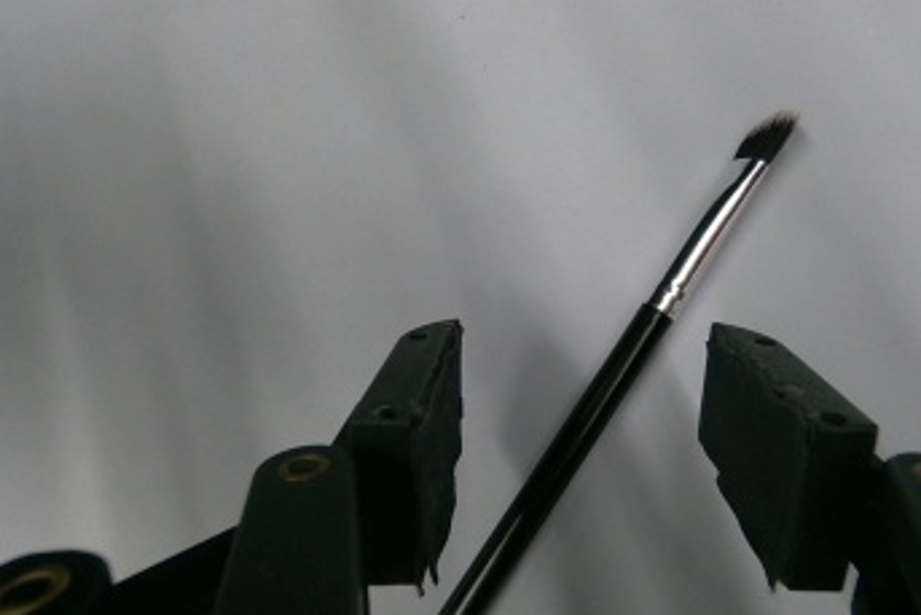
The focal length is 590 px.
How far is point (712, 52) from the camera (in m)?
0.145
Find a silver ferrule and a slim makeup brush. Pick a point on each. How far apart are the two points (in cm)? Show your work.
Silver ferrule: at (694, 259), depth: about 13.1 cm
Slim makeup brush: at (465, 608), depth: about 12.0 cm
Difference across the image: about 8.9 cm
Depth difference = 13.1 - 12.0 = 1.1 cm
Distance = sqrt(difference across the image^2 + depth difference^2) = sqrt(8.9^2 + 1.1^2) = 9.0 cm
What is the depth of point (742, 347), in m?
0.087
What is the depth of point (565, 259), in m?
0.137
